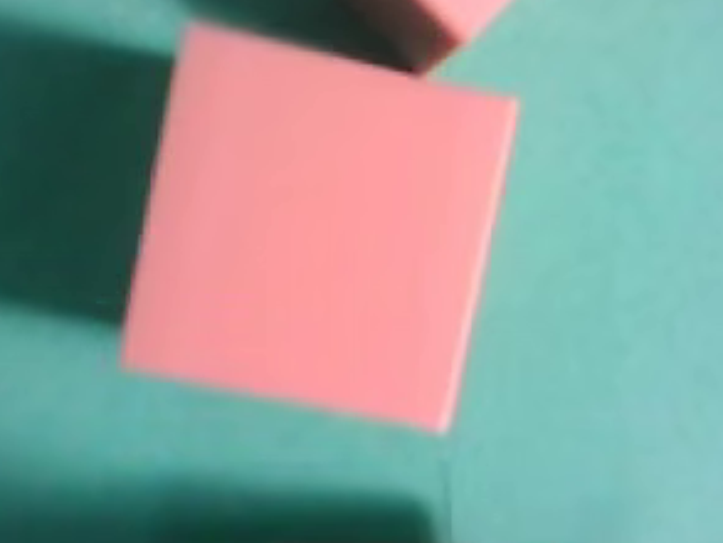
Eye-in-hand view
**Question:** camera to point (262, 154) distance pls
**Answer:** Roughly 10 centimetres

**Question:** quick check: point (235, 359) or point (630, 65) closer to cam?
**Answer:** Point (235, 359)

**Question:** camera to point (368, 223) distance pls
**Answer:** Roughly 10 centimetres

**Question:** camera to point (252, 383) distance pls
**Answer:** Roughly 10 centimetres

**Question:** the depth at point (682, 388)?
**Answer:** Roughly 14 centimetres

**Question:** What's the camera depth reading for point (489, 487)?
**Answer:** Roughly 14 centimetres

